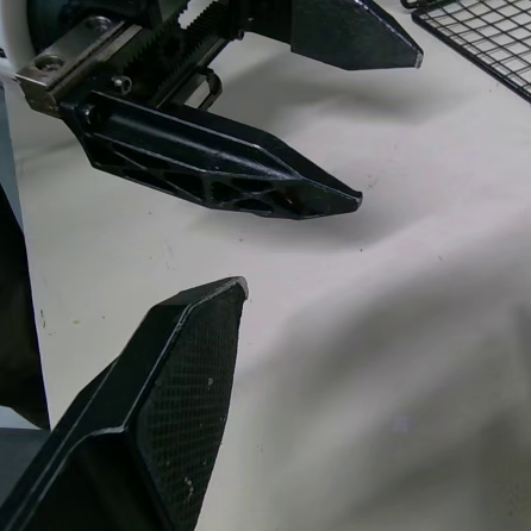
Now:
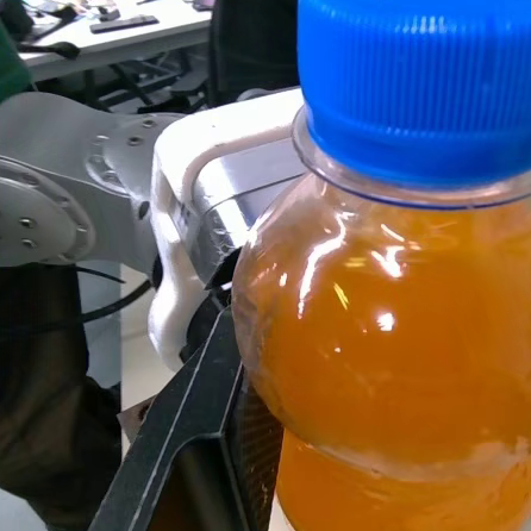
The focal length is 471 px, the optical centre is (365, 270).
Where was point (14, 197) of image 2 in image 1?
out of view
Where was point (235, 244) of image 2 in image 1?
out of view
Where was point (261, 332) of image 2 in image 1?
out of view
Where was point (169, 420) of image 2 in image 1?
on the gripper
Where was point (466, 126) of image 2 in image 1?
out of view
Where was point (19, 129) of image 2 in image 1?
out of view
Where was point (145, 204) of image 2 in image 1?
out of view
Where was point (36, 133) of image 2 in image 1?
out of view
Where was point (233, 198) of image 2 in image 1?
out of view
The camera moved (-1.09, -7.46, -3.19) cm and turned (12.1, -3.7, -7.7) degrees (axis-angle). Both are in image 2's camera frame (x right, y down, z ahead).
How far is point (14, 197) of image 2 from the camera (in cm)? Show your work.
Match in image 1: out of view, so can't triangulate
Depth by eye: about 17.1 cm
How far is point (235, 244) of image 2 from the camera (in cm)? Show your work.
Match in image 1: out of view, so can't triangulate
Depth by eye: about 9.9 cm
